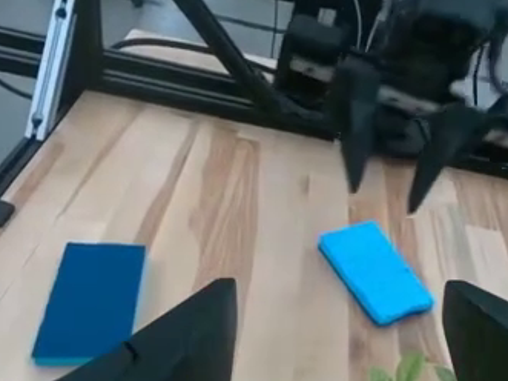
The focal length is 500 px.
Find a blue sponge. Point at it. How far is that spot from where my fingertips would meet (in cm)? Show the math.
Where the fingertips would meet: at (342, 297), depth ≈ 10.9 cm
Blue sponge: at (373, 271), depth ≈ 45.7 cm
Forward = object depth - fingertip depth = 45.7 - 10.9 = 34.8 cm
Right of the fingertips ≈ 6.3 cm
Down from the fingertips ≈ 3.5 cm
Distance = √(forward² + right² + down²) = √(34.8² + 6.3² + 3.5²) = 35.5 cm
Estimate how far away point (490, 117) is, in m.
0.35
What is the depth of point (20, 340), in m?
0.36
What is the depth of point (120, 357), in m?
0.07
